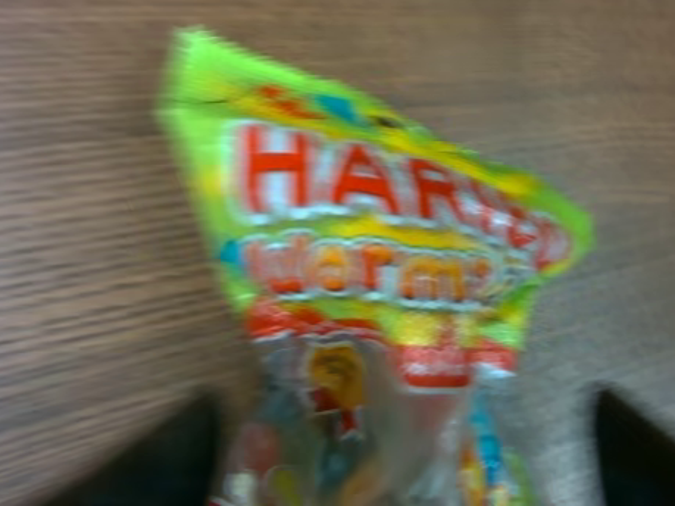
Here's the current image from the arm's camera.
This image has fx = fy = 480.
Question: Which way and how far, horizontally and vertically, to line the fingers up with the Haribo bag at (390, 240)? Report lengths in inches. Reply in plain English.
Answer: 0.2 inches to the left and 0.3 inches up should do it.

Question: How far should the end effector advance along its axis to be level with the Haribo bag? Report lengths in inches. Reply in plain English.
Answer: 2.5 inches along the approach axis.

